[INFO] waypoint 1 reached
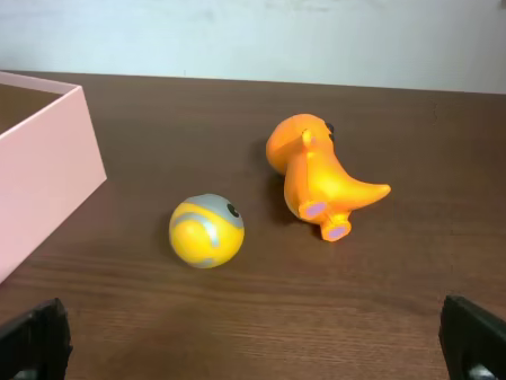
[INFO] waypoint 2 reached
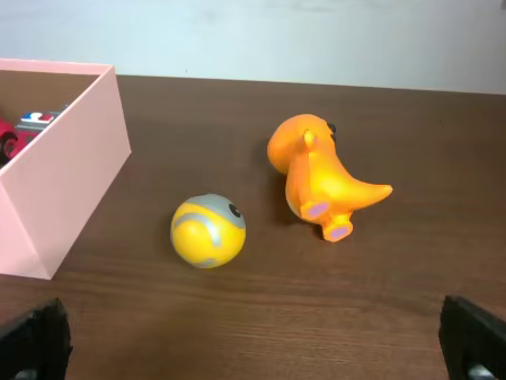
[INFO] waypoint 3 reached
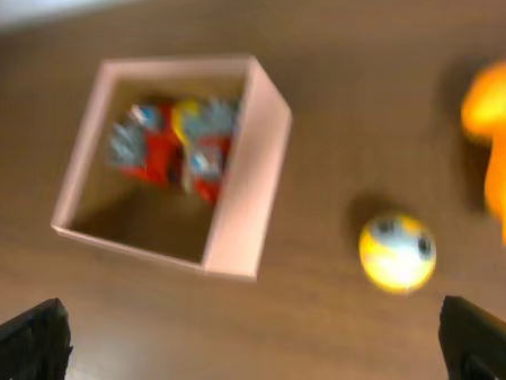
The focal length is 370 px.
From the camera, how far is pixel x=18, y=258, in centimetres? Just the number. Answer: 52.5
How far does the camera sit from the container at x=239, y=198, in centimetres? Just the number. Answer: 32.0
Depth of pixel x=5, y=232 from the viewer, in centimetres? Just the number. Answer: 55.1
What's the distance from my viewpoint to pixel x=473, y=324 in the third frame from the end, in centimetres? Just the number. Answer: 7.8
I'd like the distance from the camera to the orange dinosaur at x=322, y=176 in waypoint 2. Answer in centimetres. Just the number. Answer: 29.7
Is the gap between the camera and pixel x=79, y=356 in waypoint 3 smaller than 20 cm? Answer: no
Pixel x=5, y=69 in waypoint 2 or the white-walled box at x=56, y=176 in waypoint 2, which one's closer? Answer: white-walled box at x=56, y=176 in waypoint 2
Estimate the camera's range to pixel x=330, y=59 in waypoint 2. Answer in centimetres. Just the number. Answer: 57.1
